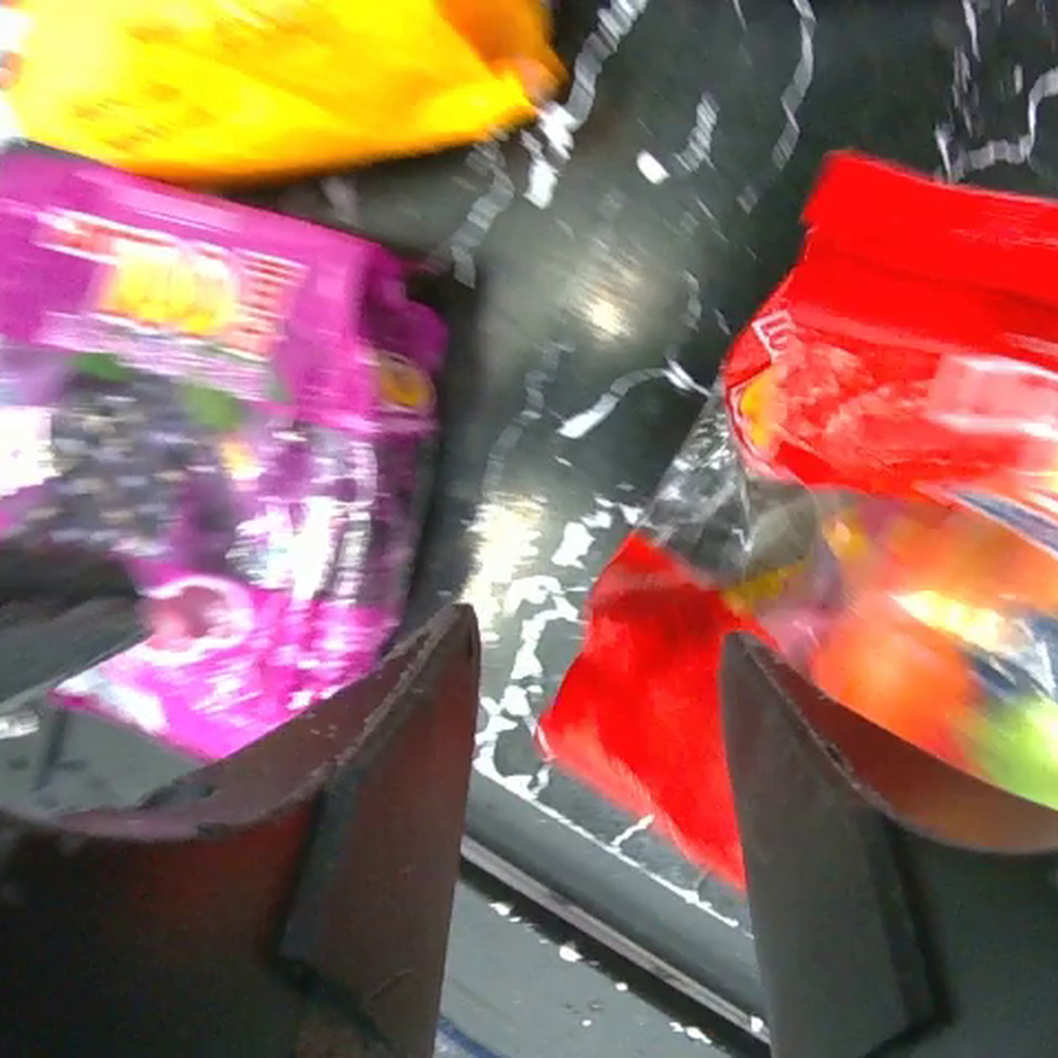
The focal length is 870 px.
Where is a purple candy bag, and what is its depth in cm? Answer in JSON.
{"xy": [192, 395], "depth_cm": 24.2}
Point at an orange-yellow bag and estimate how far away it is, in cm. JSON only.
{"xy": [168, 89], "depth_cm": 20.7}
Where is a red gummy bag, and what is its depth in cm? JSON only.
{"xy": [986, 472], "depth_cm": 16.1}
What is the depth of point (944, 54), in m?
0.213
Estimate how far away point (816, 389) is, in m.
0.172
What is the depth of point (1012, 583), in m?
0.161
